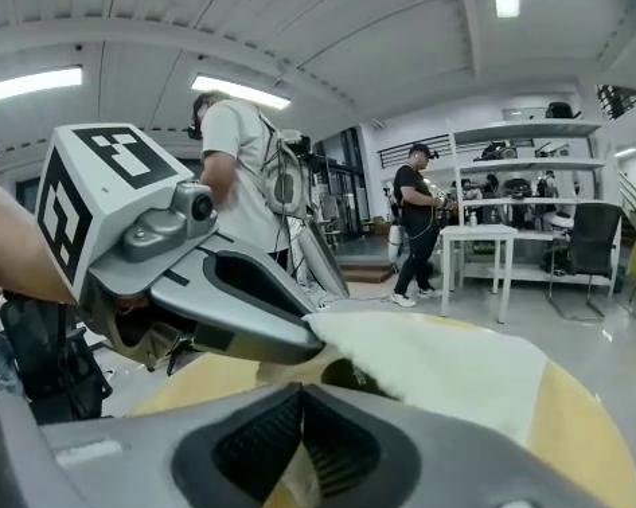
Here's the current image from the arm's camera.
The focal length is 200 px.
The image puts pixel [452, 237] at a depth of 155.0 centimetres.
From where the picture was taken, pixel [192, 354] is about 147.7 centimetres away.
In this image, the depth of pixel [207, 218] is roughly 12.9 centimetres.
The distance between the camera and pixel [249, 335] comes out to 9.8 centimetres.
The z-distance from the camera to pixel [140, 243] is 7.9 centimetres.
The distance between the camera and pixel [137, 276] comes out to 7.8 centimetres.
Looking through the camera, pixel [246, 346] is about 10.0 centimetres away.
